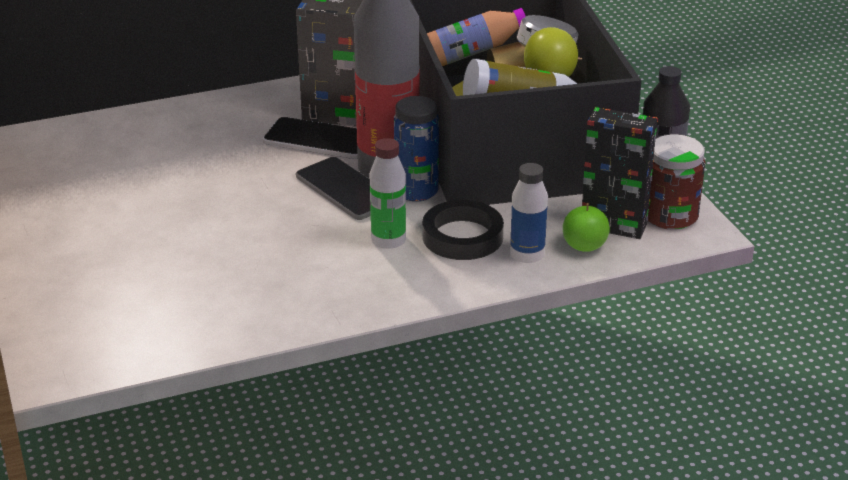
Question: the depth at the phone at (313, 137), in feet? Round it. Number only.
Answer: 7

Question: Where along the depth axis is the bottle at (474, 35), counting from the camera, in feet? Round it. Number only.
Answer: 7

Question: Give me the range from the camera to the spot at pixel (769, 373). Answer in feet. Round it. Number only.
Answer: 9

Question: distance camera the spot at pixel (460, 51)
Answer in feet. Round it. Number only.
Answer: 7

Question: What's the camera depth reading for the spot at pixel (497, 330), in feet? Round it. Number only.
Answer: 10

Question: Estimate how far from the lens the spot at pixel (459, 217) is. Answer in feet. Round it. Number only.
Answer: 7

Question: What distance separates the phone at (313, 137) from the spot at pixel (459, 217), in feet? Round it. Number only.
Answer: 1

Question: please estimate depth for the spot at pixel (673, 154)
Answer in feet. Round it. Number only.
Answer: 6

